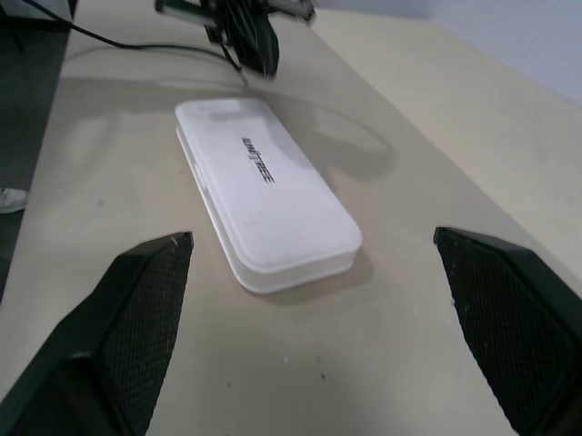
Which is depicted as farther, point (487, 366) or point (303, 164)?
point (303, 164)

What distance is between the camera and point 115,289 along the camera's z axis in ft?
0.21

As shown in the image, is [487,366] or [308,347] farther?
[308,347]

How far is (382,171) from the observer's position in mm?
341

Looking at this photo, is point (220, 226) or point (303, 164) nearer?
point (220, 226)

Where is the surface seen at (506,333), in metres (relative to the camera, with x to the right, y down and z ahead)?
(0.044, 0.023, 0.070)

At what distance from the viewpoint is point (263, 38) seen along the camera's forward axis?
9.83 inches

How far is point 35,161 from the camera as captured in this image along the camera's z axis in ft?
0.93

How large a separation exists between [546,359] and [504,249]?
23 mm

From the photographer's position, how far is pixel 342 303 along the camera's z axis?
0.723ft

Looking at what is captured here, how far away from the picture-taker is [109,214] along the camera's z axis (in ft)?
0.81

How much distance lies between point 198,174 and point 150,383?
8.43 inches

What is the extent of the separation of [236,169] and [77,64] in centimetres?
26.1

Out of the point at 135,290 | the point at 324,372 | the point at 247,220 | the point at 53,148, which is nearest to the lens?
the point at 135,290

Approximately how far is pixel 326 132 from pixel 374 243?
0.15 m

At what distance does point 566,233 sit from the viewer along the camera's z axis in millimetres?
323

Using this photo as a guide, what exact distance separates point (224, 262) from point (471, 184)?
0.26 metres

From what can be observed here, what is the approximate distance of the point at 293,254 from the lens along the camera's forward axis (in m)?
0.21

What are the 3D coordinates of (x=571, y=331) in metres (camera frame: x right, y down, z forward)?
(0.046, 0.019, 0.057)

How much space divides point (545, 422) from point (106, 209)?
0.843ft

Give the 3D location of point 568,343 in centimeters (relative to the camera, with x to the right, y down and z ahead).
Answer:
(4.5, 2.0, 5.7)

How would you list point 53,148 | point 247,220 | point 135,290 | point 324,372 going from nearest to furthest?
1. point 135,290
2. point 324,372
3. point 247,220
4. point 53,148

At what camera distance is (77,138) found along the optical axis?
0.993 ft
